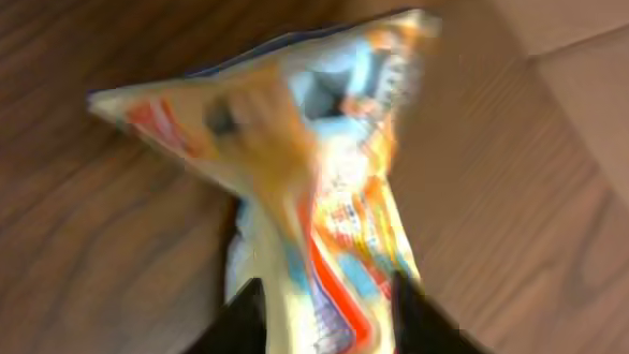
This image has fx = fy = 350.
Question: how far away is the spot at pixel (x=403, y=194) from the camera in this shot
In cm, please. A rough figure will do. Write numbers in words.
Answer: twenty-one centimetres

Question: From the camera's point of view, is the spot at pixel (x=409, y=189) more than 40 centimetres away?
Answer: no

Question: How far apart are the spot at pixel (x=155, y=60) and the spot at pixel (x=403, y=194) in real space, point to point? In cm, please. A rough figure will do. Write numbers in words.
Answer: fifteen centimetres

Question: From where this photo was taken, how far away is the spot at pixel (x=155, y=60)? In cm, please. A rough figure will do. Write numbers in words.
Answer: seventeen centimetres

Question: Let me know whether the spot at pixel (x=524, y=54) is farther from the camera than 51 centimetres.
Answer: no

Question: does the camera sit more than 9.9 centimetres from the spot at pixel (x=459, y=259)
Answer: yes

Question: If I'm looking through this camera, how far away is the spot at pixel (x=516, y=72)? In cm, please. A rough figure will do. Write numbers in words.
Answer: twenty-five centimetres

